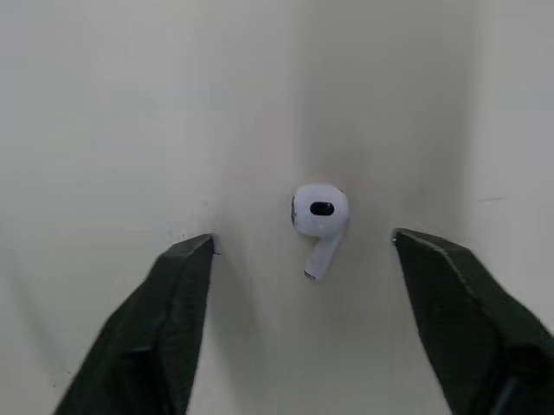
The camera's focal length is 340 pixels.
Please report the distance between the lens and the earbud near (320, 217). In cm, please.

9.6 cm

What is the depth value of pixel (284, 82)? In cm, please.

9.2 cm

Please report the distance between the lens and pixel (472, 207). In cm, please.

10.3 cm

How far away does pixel (151, 280) sit from the point where this was shot? In cm, please.

7.0 cm

